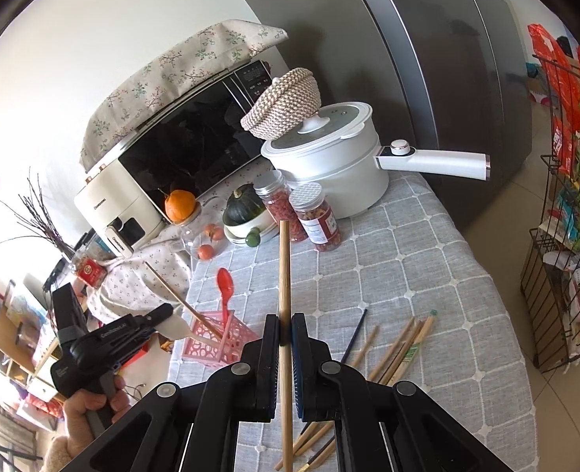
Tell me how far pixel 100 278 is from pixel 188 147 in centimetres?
57.1

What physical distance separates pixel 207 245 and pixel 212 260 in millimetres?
46

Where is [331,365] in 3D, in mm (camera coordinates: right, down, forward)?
(15, 44, 74)

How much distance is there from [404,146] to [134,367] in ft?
4.416

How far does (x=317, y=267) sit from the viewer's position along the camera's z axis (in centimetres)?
42.9

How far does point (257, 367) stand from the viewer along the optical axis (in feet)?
0.253

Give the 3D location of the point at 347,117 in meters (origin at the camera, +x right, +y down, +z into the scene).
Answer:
(0.106, -0.223, 0.406)

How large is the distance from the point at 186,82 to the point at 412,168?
525mm

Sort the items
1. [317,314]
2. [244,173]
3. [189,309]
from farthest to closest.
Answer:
1. [244,173]
2. [317,314]
3. [189,309]

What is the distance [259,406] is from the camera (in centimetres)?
6.1

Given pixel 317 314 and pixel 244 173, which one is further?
pixel 244 173

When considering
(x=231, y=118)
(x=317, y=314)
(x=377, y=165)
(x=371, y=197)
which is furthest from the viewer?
(x=231, y=118)

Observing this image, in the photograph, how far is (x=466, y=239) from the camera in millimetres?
619

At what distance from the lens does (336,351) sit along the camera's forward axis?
302 mm

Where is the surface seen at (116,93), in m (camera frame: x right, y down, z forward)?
(-0.408, -0.357, 0.396)

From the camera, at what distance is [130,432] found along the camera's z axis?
0.131 feet

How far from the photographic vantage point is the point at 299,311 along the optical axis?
37.9cm

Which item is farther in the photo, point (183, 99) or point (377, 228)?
point (183, 99)

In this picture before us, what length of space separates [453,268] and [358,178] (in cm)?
22.1

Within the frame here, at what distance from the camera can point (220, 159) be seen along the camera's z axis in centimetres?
60.7

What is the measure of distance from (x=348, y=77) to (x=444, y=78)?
265 mm

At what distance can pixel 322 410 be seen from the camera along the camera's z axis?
0.060 metres

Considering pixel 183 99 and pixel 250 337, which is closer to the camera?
pixel 250 337
